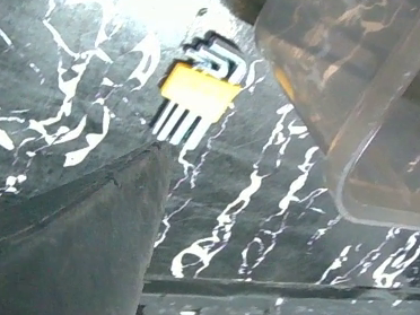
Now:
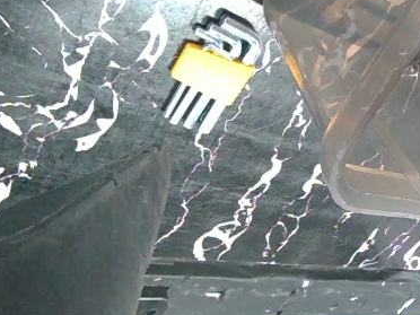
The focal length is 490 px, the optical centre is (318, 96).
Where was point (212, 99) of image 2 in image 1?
[199, 117]
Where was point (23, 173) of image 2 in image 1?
[10, 187]
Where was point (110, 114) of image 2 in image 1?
[100, 130]
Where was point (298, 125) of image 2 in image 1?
[277, 143]
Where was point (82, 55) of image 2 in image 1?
[78, 73]
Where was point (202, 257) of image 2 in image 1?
[180, 274]
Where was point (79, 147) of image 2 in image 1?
[68, 162]
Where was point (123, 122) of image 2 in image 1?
[112, 138]
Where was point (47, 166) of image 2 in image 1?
[35, 181]
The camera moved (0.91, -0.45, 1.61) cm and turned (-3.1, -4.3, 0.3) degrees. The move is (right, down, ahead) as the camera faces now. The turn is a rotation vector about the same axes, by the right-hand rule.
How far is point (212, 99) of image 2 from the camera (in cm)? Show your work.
Match in image 1: (199, 117)
Lens distortion: small
Corrected for the turn = (199, 117) rotated by (3.1, 4.3, -0.3) degrees = (237, 91)
Shift in x = 237 - 212 = 25 px
Pixels from centre = 237 - 318 = -81 px
Depth = (focal length * move right - pixels from centre * move ahead) / shift = (490 * 0.91 - (-81) * 1.61) / 25 = (445.9 - (-130.41)) / 25 = 576.31 / 25 = 23.1 cm
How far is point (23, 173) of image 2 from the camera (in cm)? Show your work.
Match in image 1: (10, 187)
Lens distortion: too large to triangulate
Estimated depth: about 22.0 cm
